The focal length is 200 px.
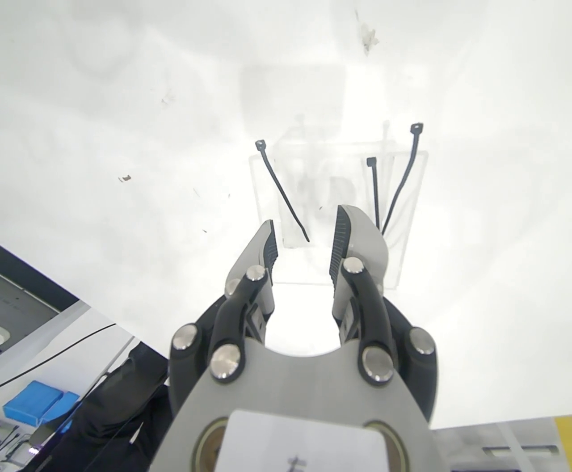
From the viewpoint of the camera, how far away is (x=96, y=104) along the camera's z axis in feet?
0.474

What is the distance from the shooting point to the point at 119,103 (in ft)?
0.468

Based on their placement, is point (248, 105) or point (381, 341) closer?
point (381, 341)

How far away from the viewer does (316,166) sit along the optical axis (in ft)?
0.487

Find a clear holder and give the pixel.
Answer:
[402, 267]

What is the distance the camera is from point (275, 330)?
0.242 metres

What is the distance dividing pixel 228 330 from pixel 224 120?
0.442ft

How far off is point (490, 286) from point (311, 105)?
0.215 metres

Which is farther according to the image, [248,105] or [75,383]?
[75,383]

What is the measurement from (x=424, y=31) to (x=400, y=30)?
0.043ft

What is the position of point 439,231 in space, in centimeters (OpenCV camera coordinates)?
(11.1, 0.9, 16.1)

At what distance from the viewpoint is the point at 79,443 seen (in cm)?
63.1

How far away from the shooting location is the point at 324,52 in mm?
119

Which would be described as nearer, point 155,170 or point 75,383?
point 155,170

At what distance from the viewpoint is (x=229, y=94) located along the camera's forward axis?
133mm

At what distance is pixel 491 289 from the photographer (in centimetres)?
17.9

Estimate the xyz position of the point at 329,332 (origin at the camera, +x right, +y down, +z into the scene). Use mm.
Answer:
(31, 132, 233)

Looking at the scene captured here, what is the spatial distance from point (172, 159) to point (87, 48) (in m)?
0.079
